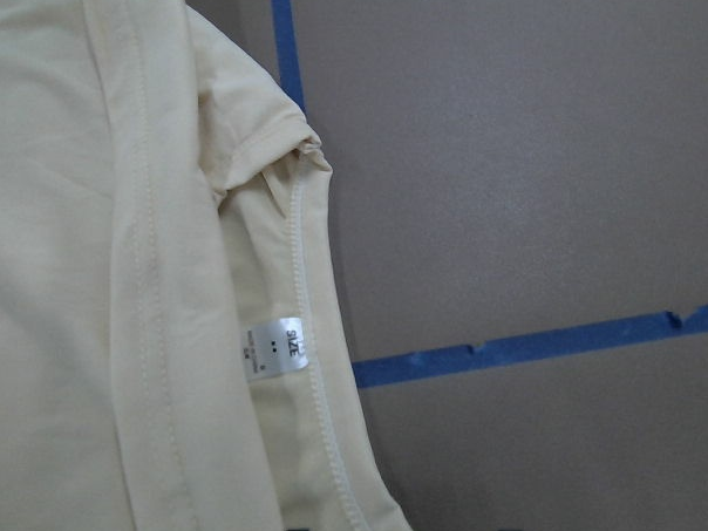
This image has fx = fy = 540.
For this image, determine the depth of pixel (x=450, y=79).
25.2 centimeters
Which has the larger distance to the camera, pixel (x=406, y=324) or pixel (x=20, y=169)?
pixel (x=20, y=169)
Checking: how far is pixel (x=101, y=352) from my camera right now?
21.2 centimeters
